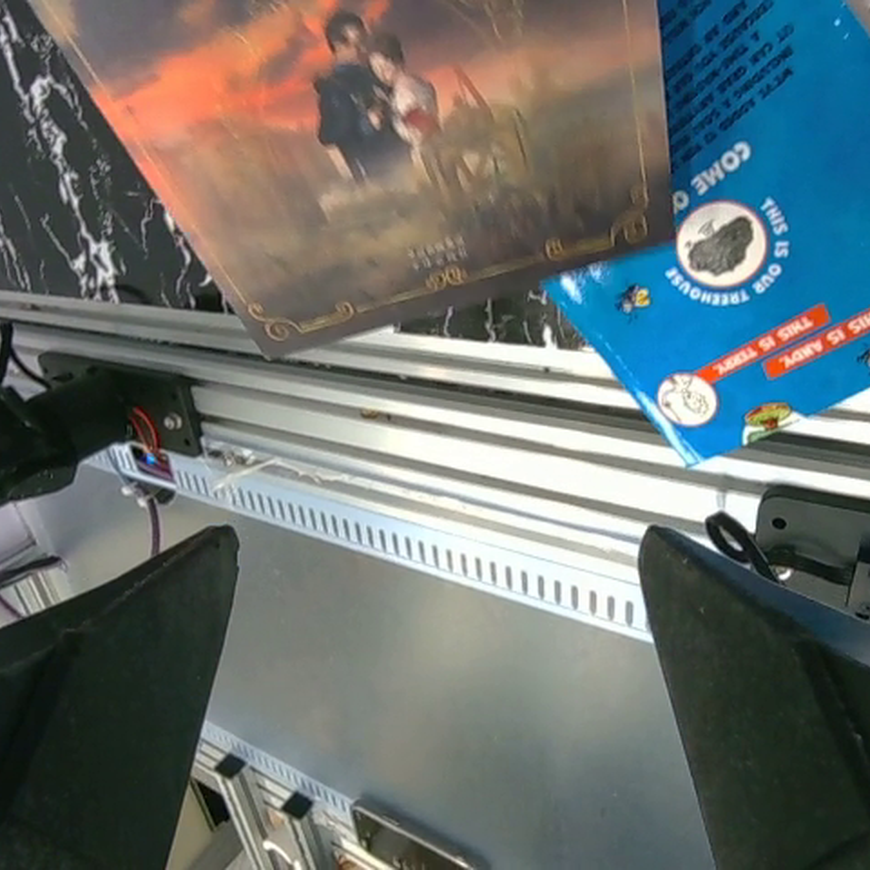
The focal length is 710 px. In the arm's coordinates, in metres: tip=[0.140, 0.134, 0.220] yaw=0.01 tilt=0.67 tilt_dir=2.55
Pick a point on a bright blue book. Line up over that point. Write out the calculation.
Bright blue book: pixel (841, 254)
Spot straight below the gripper: (664, 323)
Error right in the image ≈ 0.052 m
Error up in the image ≈ 0.033 m
Image right, in the arm's axes = (cos(yaw), sin(yaw)) = (cos(0.01), sin(0.01)) = (1.000, 0.010)
Image up, in the arm's axes = (-sin(yaw), cos(yaw)) = (-0.010, 1.000)
Move = error right × image right + error up × image up = 0.052 × (1.000, 0.010) + 0.033 × (-0.010, 1.000) = (0.052, 0.034) m
Target = tip + move = (0.140, 0.134) + (0.052, 0.034) = (0.192, 0.168) m
Length of the move = √(0.052² + 0.034²) = 0.062 m
Already lined up (within 0.02 m)? 0.062 ≥ 0.02, so no
